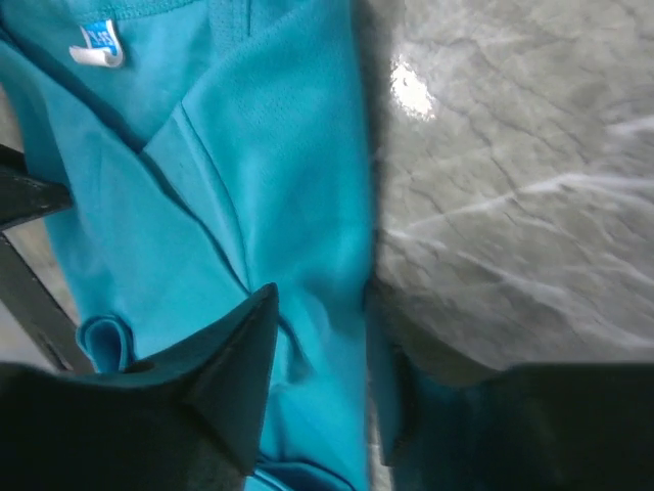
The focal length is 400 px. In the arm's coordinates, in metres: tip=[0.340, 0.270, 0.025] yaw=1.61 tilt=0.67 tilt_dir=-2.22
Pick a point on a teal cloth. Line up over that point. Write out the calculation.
Teal cloth: at (209, 158)
Going straight down, the gripper lands at: (320, 293)
Offset right in the image ≈ -0.051 m
Offset up in the image ≈ 0.044 m
Image right, in the arm's axes = (cos(yaw), sin(yaw)) = (cos(1.61), sin(1.61)) = (-0.039, 0.999)
Image up, in the arm's axes = (-sin(yaw), cos(yaw)) = (-0.999, -0.039)
Move = offset right * image right + offset up * image up = -0.051 * (-0.039, 0.999) + 0.044 * (-0.999, -0.039) = (-0.042, -0.053) m
New position = tip + move = (0.340, 0.270) + (-0.042, -0.053) = (0.298, 0.217) m
Distance to move = sqrt((-0.042)^2 + (-0.053)^2) = 0.068 m
Already lined up (within 0.02 m)? 0.068 >= 0.02, so no
